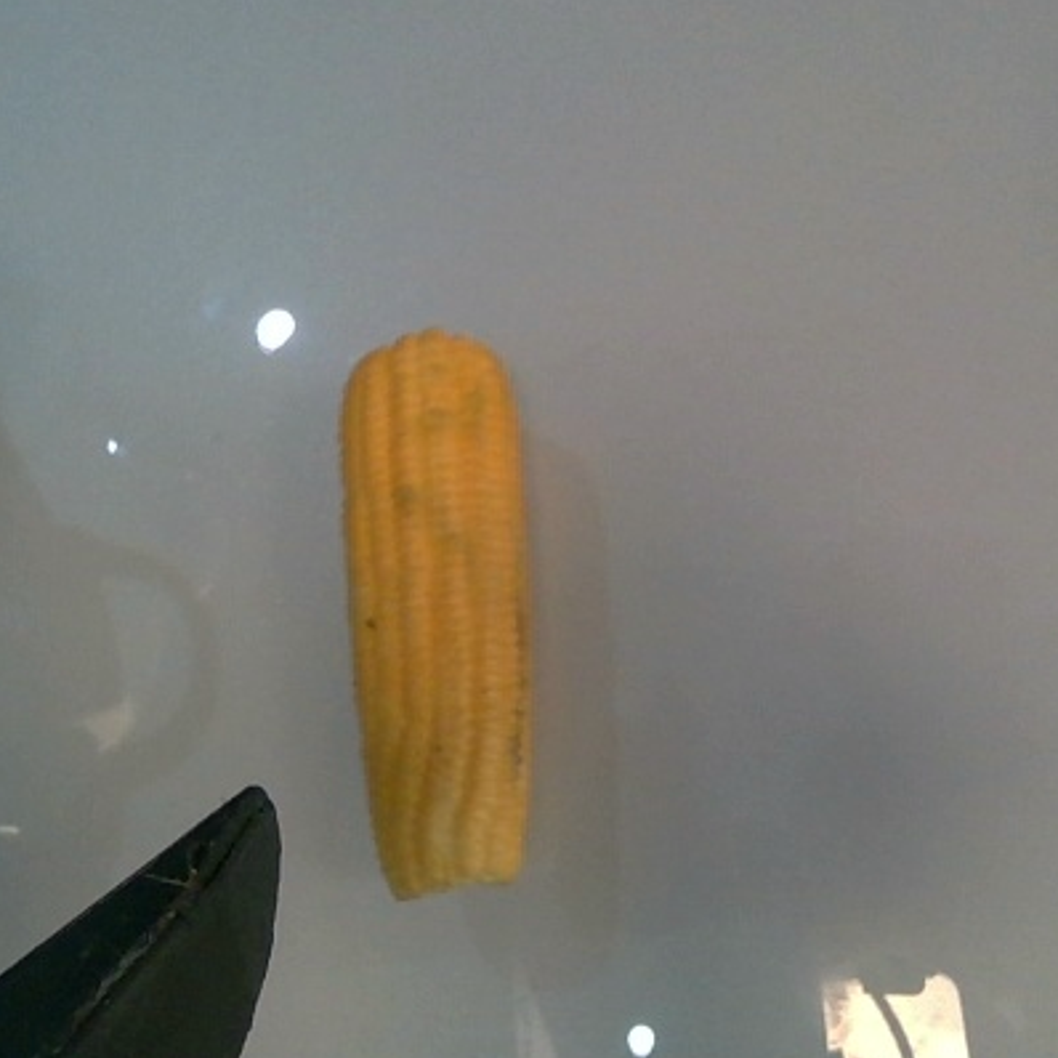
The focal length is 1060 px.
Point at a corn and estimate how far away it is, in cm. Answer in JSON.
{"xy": [431, 477], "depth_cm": 27.5}
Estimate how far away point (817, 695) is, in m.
0.311
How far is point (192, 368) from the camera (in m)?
0.355
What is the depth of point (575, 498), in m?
0.328
